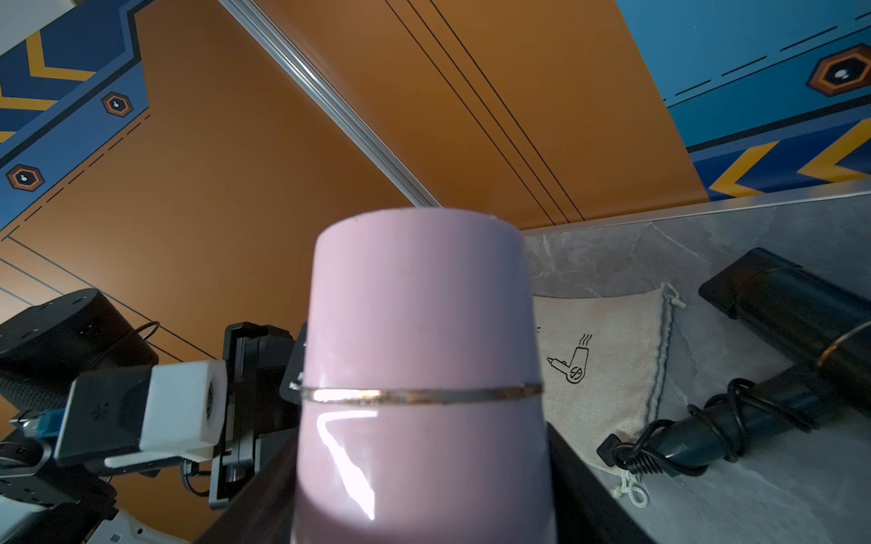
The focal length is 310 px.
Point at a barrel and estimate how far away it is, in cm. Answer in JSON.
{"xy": [419, 307], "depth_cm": 6.6}
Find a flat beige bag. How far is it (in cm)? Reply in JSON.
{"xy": [603, 357], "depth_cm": 40.0}
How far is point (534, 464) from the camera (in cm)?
7.0
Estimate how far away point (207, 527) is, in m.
0.06
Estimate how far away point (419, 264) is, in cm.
6.7
